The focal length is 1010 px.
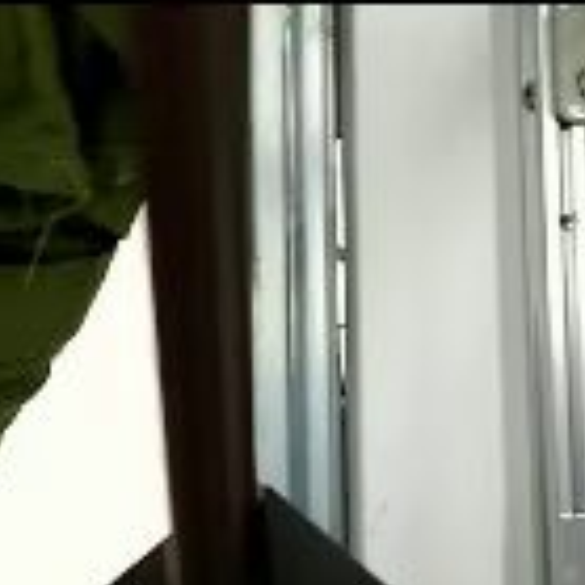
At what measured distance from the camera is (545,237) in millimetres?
411

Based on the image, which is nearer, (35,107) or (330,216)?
(35,107)

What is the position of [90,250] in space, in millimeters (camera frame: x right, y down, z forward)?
(-63, -13, 313)

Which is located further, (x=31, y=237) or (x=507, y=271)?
(x=507, y=271)

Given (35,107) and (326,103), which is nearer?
(35,107)

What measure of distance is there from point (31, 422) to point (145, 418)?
0.041 metres

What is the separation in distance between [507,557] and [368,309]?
4.44 inches

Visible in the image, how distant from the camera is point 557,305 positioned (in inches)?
16.12

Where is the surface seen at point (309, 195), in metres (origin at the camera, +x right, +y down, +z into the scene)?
(0.006, -0.037, 0.398)

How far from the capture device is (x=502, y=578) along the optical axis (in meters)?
0.398

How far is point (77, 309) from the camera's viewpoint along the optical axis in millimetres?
313

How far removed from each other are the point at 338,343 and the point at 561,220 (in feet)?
0.338

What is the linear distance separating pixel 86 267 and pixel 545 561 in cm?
21.6

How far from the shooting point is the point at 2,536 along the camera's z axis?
34.9 centimetres

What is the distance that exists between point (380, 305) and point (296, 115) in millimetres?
80

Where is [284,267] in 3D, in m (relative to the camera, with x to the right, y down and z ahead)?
(-0.003, -0.010, 0.393)

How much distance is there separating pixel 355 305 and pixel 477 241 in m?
0.057

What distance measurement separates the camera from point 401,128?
0.409 m

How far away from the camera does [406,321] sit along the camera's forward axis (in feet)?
1.314

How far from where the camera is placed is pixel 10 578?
0.347m

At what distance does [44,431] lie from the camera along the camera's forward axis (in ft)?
1.175
